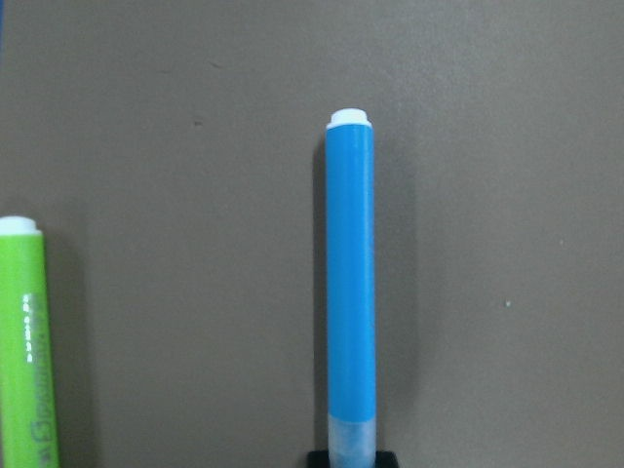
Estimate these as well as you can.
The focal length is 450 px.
How far off is the spot at (164, 381) from the blue pen @ (352, 282) (centimetres)? Leave out the unit. Answer: 7.5
How far off is the spot at (156, 292) from the spot at (548, 442) (centimetres)? Leave out the unit. Answer: 14.6
How far off is the spot at (409, 260) from the spot at (291, 204) (centimetres)? Leave out the unit. Answer: 4.6
How far off is the spot at (266, 52) from the spot at (18, 189) (centimetres)? Leave out the unit. Answer: 9.7
What's the camera's distance to the spot at (164, 381) (centimetres)? Leave out the unit. Answer: 15.2
What's the distance from my viewpoint to the spot at (409, 260) (centimetres)? Leave out the unit. Answer: 15.8
